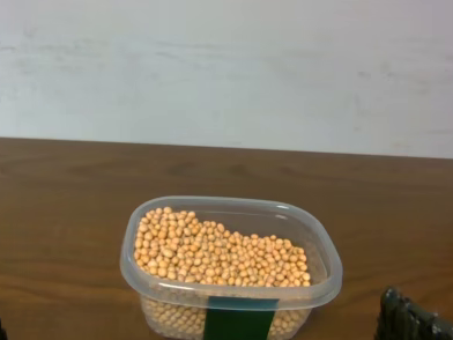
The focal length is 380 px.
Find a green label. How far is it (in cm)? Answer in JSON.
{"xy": [236, 329], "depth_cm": 27.1}
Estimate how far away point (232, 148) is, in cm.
63.9
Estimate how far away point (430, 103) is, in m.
0.623
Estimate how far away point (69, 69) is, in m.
0.556
